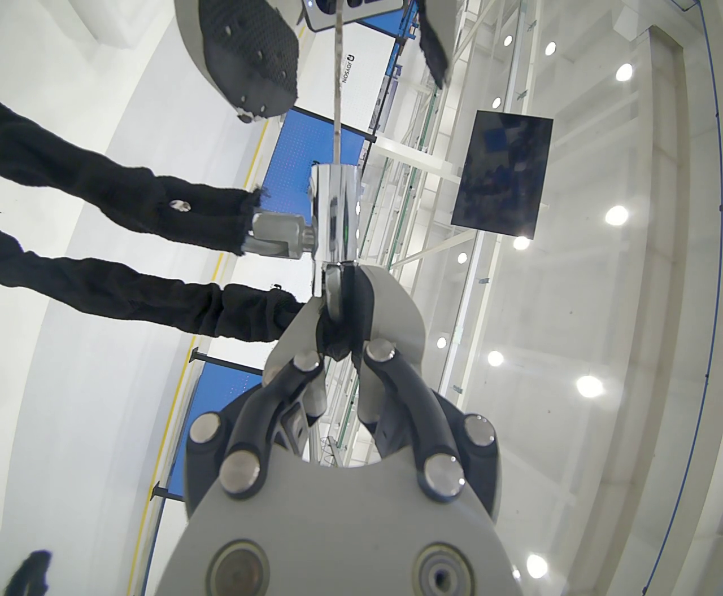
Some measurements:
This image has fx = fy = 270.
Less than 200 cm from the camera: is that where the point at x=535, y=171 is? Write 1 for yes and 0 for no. 0
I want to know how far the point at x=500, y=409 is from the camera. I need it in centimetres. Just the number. 375.1
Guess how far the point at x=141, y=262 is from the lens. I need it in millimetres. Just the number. 1443
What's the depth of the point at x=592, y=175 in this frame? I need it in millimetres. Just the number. 3605
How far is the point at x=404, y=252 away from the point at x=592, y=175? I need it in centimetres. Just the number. 292.1
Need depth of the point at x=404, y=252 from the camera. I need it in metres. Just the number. 5.041
